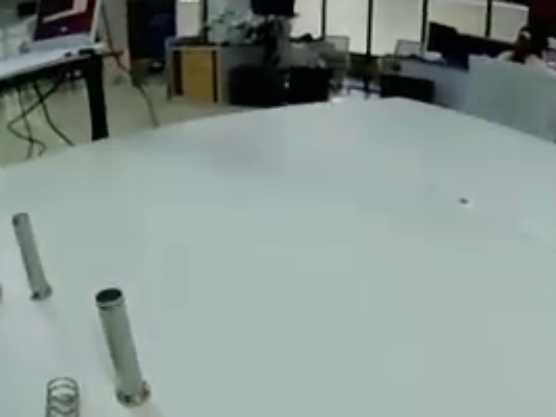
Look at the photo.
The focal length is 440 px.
What distance separates the spot at (532, 55) from the camera?
Answer:
89.1 in.
Is the spot at (459, 292) at less than 30 in from the camera? Write 1 for yes and 0 for no.
Answer:
1
How far away from the viewer does the spot at (321, 311) sit?
Answer:
10.0 in.
